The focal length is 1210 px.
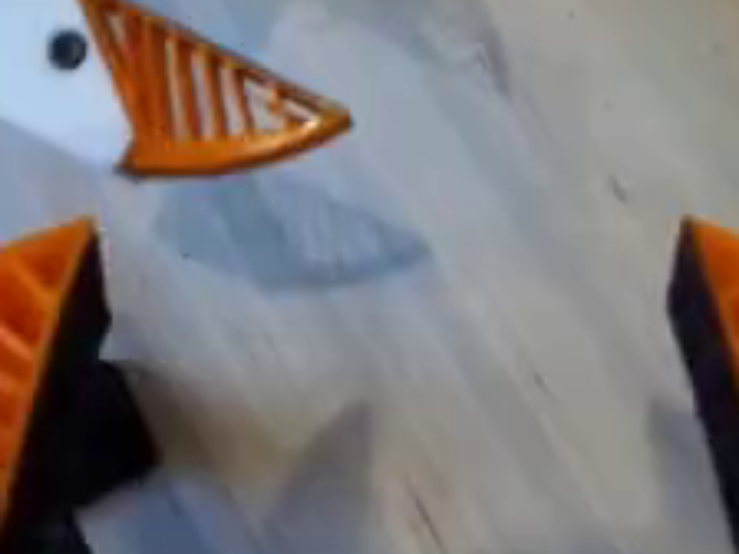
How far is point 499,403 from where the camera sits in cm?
44.7

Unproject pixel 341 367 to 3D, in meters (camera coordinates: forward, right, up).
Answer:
(0.455, -0.011, -0.034)

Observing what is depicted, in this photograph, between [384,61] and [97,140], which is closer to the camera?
[97,140]

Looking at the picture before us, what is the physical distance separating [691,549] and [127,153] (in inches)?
10.32

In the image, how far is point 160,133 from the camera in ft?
0.92

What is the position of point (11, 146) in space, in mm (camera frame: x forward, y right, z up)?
(480, -143, 52)

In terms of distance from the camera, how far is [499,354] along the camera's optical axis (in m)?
0.45

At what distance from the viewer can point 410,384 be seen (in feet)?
1.48

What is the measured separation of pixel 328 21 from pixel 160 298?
0.415 feet

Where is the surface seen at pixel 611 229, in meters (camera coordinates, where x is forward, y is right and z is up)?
(0.449, 0.090, 0.018)

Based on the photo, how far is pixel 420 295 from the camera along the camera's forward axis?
0.46 metres

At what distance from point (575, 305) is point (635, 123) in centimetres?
7.2

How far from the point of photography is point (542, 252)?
1.479ft

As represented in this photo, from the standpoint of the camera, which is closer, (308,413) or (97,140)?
(97,140)

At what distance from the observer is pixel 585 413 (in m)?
0.44

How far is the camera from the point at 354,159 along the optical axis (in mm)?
463

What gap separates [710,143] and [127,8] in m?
0.25

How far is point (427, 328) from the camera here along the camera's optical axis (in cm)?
45.3

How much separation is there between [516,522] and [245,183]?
16.2 centimetres
